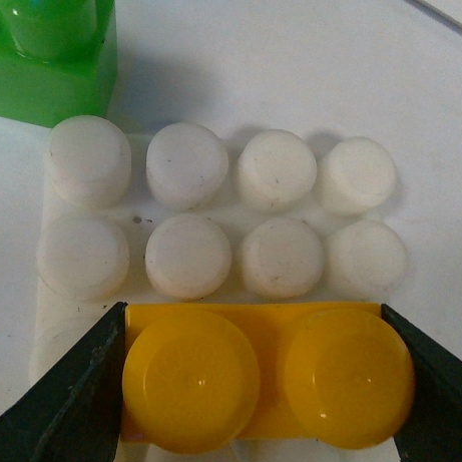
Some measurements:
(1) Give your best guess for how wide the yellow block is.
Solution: 1.1 inches
